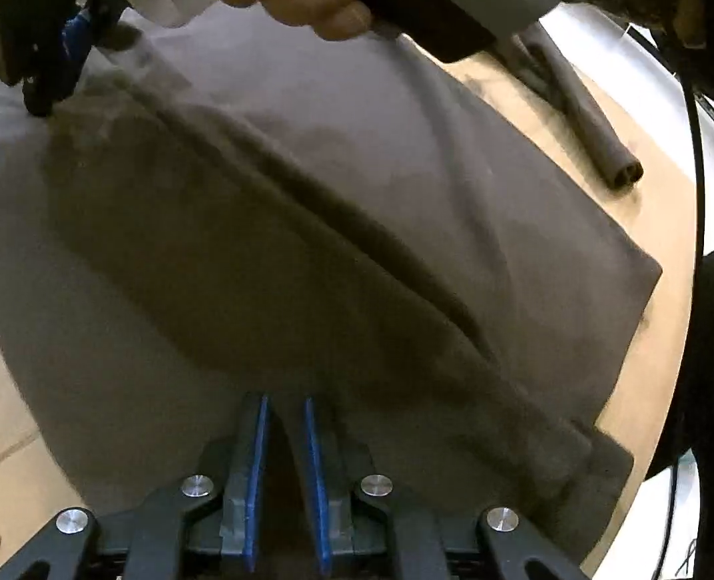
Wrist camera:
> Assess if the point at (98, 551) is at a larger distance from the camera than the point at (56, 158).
no
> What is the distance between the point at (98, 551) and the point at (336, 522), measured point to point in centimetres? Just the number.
4.8
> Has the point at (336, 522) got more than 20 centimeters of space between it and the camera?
no
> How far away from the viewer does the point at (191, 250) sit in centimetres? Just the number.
15.2
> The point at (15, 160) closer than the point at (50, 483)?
no
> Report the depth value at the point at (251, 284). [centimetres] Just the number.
15.2
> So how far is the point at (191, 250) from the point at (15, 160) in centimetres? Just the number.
11.8
